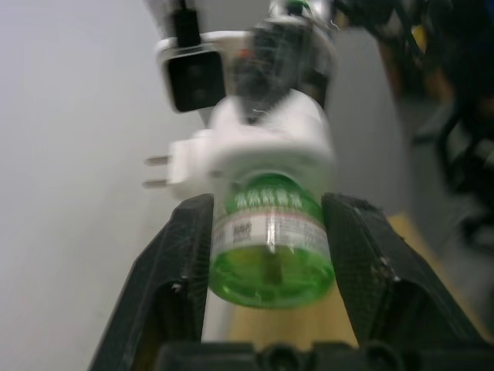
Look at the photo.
Would the translucent green bottle go between two walls 0.06 m apart? Yes
